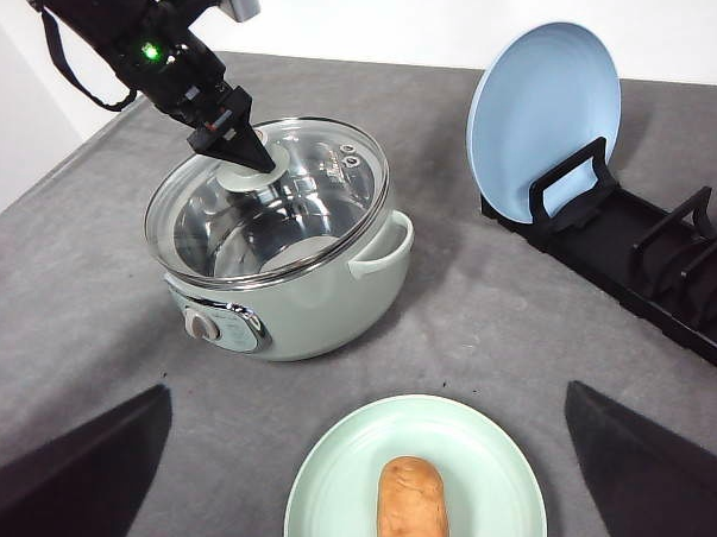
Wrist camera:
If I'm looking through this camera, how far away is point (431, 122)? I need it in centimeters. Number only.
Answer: 77.7
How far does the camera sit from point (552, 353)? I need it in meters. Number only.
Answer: 0.500
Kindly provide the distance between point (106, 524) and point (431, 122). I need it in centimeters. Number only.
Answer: 74.7
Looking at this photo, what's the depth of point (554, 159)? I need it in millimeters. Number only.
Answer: 586
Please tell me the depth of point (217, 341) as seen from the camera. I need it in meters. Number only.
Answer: 0.512
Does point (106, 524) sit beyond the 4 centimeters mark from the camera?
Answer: yes
